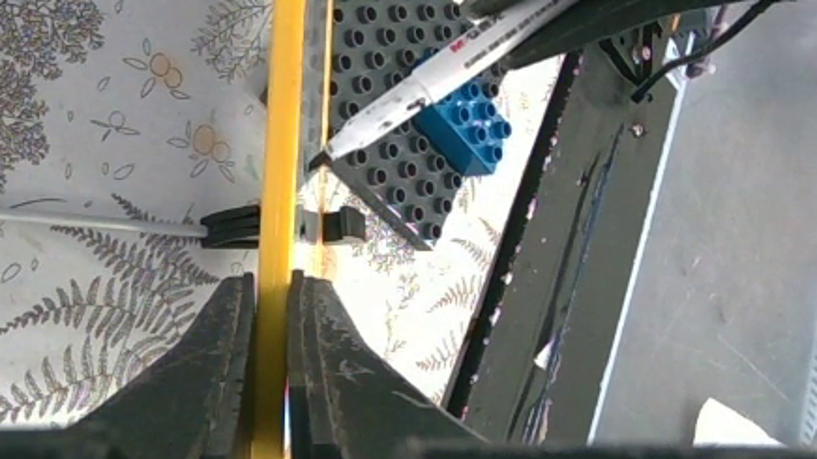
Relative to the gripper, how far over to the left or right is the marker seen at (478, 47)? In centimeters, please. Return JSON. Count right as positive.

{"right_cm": 4.8}

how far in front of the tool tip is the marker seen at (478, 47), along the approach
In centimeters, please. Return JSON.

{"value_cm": 7.3}

